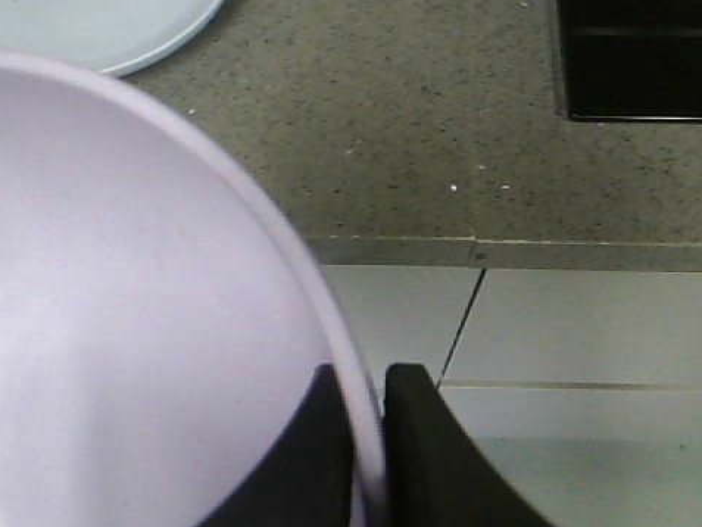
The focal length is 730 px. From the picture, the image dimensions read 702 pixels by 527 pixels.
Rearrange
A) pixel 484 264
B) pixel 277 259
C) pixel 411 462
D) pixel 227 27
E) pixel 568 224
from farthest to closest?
pixel 227 27, pixel 484 264, pixel 568 224, pixel 277 259, pixel 411 462

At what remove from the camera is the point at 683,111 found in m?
0.452

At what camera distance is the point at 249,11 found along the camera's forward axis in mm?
497

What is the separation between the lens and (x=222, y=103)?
18.35 inches

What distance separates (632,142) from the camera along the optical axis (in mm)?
449

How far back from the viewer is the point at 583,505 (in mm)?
1065

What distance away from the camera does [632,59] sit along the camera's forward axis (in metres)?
0.468

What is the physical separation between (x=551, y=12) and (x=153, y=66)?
0.270 meters

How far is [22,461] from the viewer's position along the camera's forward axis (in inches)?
6.62

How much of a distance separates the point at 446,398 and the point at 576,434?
25.6cm

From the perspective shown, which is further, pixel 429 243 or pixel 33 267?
pixel 429 243

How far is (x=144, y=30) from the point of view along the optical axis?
483 mm

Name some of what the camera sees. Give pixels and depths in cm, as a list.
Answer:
- black cooktop (698, 16): 48.1 cm
- lavender bowl (81, 349): 16.6 cm

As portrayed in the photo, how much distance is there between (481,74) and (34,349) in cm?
36.9

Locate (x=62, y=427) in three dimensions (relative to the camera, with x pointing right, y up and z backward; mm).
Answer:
(-64, -37, -167)

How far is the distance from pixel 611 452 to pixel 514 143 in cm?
75.1

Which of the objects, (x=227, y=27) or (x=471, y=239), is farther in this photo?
(x=227, y=27)

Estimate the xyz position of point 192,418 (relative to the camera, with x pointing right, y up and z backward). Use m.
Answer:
(-0.033, -0.033, -0.157)
